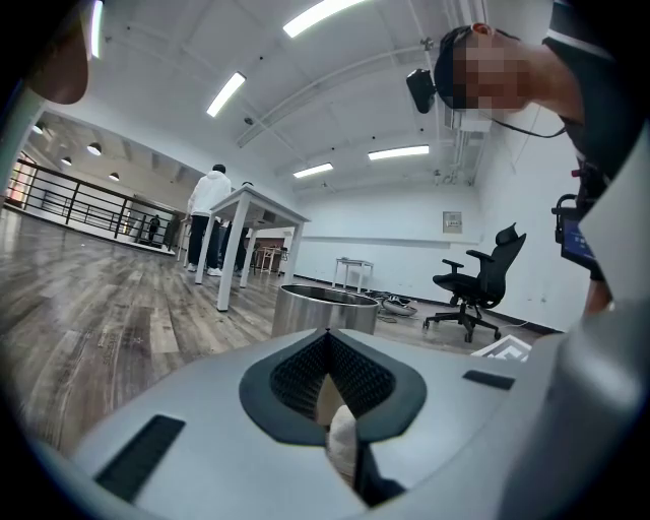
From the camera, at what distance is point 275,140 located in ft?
11.25

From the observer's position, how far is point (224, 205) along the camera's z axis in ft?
3.54

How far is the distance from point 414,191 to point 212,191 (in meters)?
4.50

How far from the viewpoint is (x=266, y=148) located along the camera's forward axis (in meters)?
3.75

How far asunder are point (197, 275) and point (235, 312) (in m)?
0.81

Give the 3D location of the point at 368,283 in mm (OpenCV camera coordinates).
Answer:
(1148, 727, 4091)

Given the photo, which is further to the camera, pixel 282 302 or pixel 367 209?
pixel 367 209

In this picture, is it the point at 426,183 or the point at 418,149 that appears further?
the point at 426,183

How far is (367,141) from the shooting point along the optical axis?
3.04 metres

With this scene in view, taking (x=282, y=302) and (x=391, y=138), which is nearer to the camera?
(x=282, y=302)

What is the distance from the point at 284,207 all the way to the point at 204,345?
940 mm

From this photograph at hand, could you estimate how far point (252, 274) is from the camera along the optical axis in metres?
3.21

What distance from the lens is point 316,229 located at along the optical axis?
5.21 m

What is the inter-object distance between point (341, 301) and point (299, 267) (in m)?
5.16

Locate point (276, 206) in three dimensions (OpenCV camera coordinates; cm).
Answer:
(-34.9, -35.8, 102.6)

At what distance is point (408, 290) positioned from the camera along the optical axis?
3.54 metres

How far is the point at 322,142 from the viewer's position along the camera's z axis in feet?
11.01
